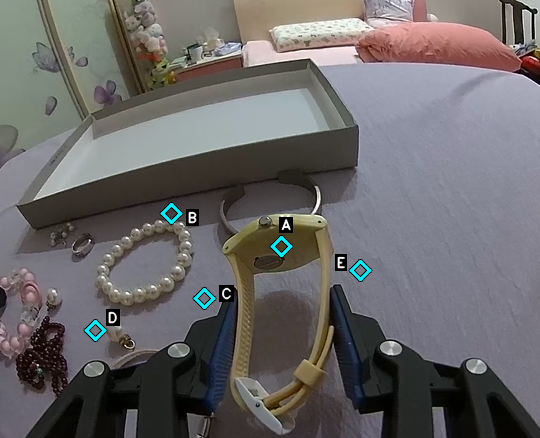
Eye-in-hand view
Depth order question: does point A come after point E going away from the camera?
Nope.
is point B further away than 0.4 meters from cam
Nope.
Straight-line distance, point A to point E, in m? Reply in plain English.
Between point A and point E, the distance is 0.053 meters.
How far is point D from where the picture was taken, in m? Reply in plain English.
The estimated depth of point D from the camera is 0.148 meters.
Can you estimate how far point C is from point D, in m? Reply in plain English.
Taking depth into account, point D and point C are 0.078 meters apart.
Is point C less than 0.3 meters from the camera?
Yep.
